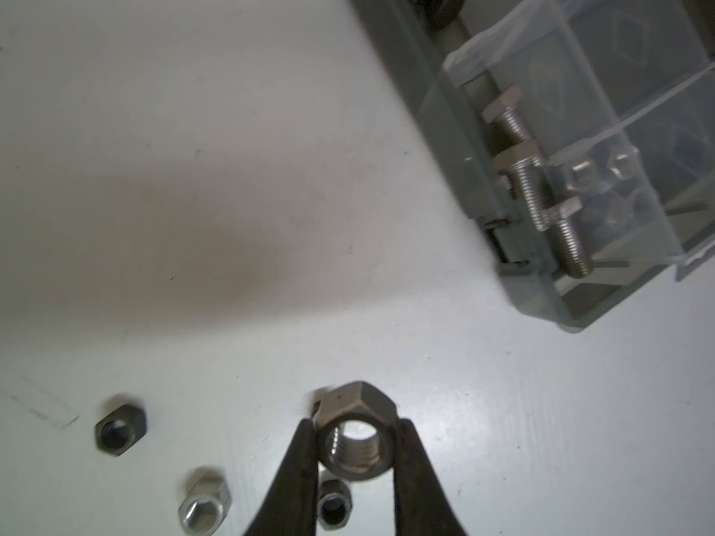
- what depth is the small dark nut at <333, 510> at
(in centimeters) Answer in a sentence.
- The distance from the camera to the small dark nut at <333, 510> is 18.1 centimeters.
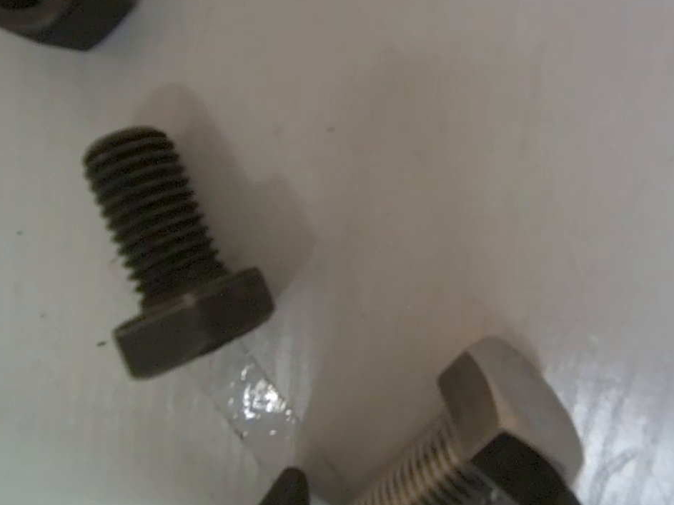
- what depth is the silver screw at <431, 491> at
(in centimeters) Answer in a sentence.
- The distance from the camera to the silver screw at <431, 491> is 8.3 centimeters.
